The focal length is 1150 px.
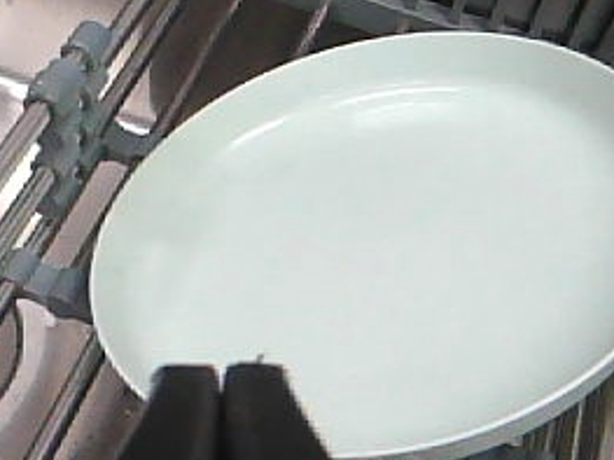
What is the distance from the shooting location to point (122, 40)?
400mm

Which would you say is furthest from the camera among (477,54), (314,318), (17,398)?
(17,398)

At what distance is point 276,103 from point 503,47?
8.3 centimetres

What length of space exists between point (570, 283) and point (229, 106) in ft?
0.46

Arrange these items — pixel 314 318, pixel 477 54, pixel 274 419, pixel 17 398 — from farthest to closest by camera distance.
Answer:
pixel 17 398 → pixel 477 54 → pixel 314 318 → pixel 274 419

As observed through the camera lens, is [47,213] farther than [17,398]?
No

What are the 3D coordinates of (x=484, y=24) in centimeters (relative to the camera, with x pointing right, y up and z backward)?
(7.5, 8.7, -49.2)

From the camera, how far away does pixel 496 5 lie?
48.6 centimetres

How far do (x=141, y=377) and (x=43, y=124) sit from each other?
86 millimetres

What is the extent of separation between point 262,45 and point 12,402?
0.19 meters

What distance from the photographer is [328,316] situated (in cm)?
36.0

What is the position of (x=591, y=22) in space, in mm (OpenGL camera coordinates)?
(117, 86, -482)

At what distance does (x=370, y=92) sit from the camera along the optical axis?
0.42 m

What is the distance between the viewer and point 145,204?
15.34 inches

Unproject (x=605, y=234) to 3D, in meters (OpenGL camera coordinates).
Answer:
(0.089, -0.001, -0.355)

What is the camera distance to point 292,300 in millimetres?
367

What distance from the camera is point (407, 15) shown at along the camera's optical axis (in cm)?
49.4

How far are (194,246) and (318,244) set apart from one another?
1.62 inches

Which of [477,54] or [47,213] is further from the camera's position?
[477,54]

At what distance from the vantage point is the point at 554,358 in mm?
326

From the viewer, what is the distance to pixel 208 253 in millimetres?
384

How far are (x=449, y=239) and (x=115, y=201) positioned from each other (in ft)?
0.36
